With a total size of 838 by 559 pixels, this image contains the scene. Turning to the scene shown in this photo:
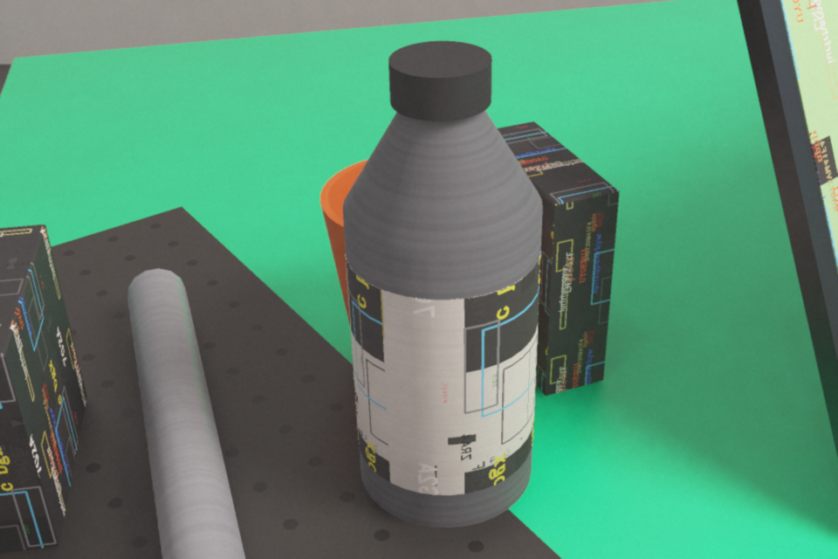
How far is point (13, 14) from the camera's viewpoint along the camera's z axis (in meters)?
3.123

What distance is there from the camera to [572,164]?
40.6 cm

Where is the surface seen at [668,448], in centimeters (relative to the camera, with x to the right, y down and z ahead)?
(9.3, 6.3, 40.0)

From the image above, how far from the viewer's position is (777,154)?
0.327 meters

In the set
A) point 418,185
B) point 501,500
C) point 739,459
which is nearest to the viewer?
point 418,185

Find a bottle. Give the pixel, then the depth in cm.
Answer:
[443, 297], 31.5 cm

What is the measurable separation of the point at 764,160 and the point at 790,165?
291mm

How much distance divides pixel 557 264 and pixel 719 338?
105 mm

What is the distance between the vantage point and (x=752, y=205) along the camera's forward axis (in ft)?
1.829

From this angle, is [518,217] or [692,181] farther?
[692,181]

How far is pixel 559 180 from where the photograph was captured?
39.5 cm

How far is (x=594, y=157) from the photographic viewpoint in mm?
610

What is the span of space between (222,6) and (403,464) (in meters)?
2.830

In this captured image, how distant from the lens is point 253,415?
0.419 meters

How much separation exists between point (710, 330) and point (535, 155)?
11.8 cm

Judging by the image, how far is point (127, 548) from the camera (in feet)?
1.183

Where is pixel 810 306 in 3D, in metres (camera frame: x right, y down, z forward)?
(0.124, 0.008, 0.337)

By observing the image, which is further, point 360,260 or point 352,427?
point 352,427
